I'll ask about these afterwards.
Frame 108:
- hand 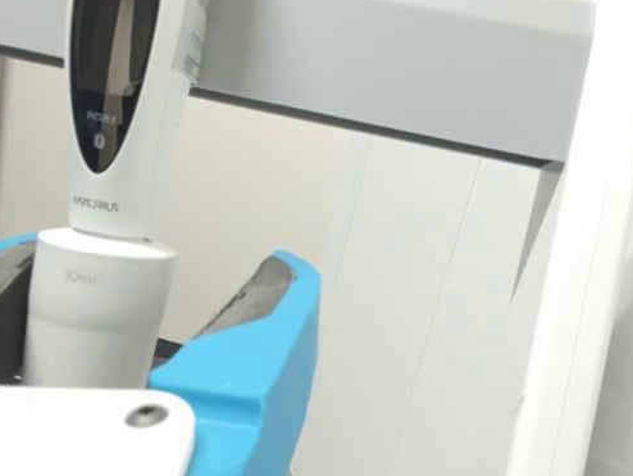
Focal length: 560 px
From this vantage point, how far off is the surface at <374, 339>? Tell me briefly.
Estimated at 38.4 centimeters.
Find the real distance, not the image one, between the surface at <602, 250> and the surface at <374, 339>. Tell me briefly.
Around 24.0 centimeters.
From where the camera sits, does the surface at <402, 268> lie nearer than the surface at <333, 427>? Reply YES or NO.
YES
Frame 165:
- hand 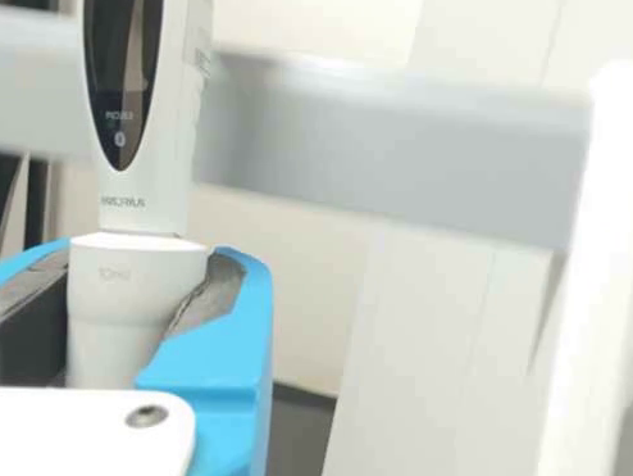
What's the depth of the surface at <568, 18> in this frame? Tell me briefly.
Approximately 27.7 centimeters.
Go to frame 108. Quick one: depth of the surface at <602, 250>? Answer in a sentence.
I'd estimate 15.7 centimeters.
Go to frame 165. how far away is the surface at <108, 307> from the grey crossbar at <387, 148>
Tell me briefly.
About 10.8 centimeters.
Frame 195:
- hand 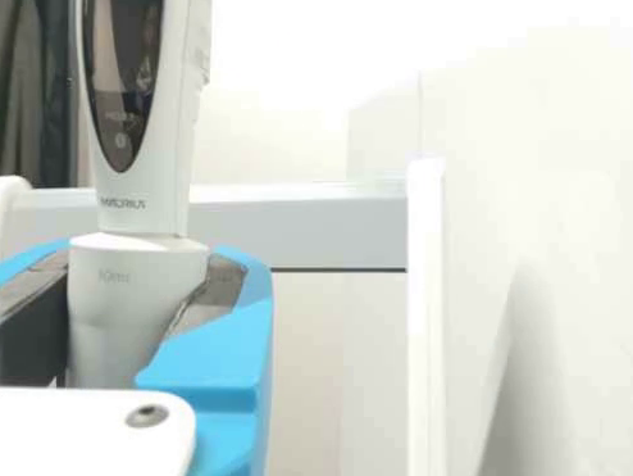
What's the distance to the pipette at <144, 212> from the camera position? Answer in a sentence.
The pipette at <144, 212> sits about 11.6 centimeters away.
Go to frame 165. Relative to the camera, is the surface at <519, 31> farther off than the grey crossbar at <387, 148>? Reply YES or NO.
YES
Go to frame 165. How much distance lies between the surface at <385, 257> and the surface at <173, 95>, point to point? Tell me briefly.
Looks like 34.2 centimeters.
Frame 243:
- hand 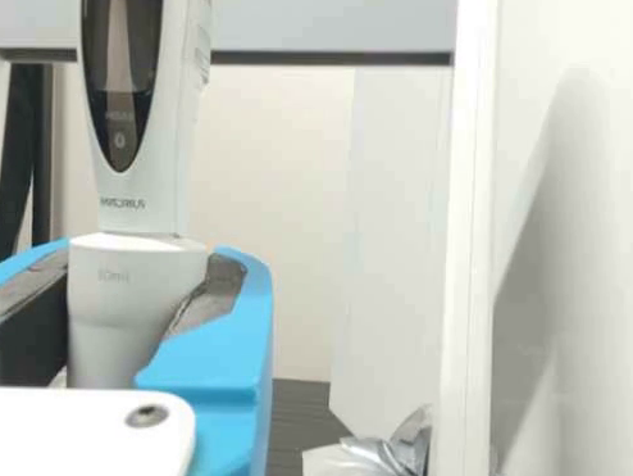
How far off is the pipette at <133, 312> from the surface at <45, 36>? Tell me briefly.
Estimated: 25.0 centimeters.
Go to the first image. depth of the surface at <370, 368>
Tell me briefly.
Around 38.3 centimeters.
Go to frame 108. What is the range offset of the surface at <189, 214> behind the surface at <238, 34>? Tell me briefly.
Close to 81.3 centimeters.
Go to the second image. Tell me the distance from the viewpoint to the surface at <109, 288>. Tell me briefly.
Depth: 10.8 centimeters.
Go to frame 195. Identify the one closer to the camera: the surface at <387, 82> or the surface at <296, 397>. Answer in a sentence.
The surface at <387, 82> sits closer.
